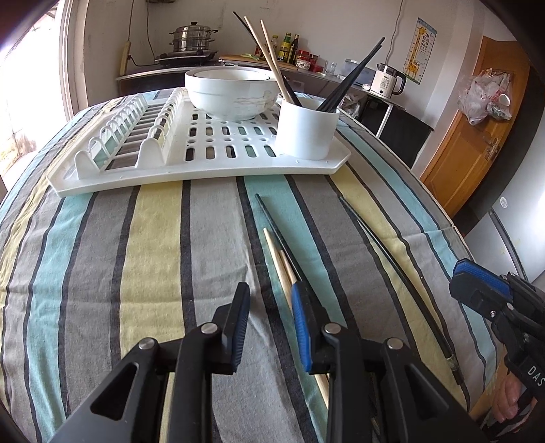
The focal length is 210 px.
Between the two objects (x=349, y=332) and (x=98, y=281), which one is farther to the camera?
(x=98, y=281)

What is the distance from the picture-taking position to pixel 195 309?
11.6 centimetres

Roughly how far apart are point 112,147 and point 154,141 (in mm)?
96

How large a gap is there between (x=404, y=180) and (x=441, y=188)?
64.27 inches

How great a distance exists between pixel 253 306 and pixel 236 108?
0.814ft

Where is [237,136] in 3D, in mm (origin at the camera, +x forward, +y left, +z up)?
(246, 40, 125)

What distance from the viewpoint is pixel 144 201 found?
16.1 cm

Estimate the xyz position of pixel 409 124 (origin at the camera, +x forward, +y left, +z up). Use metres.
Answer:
(1.316, -1.200, 0.938)

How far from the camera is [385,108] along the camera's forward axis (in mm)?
1124

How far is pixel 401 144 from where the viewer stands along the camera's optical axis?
1.475 meters

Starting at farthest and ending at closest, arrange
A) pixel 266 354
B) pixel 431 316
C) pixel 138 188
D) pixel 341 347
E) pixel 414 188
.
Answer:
1. pixel 414 188
2. pixel 138 188
3. pixel 431 316
4. pixel 266 354
5. pixel 341 347

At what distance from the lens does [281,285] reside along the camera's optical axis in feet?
0.446

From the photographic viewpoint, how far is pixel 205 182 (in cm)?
18.9

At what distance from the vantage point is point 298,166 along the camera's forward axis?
197 millimetres

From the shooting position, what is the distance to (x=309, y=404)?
0.293 feet

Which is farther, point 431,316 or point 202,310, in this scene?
point 431,316

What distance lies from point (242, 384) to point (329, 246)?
0.398 feet

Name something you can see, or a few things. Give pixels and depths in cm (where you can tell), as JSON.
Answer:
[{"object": "white dish rack", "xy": [203, 160], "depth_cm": 19.9}, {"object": "white utensil cup", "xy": [306, 127], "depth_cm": 19.6}, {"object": "steel steamer pot", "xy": [192, 37]}, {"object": "black chopstick", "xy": [273, 221], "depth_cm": 16.8}, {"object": "white kettle", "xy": [388, 80], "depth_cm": 86.9}, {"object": "white bowl", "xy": [231, 95], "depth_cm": 22.1}]
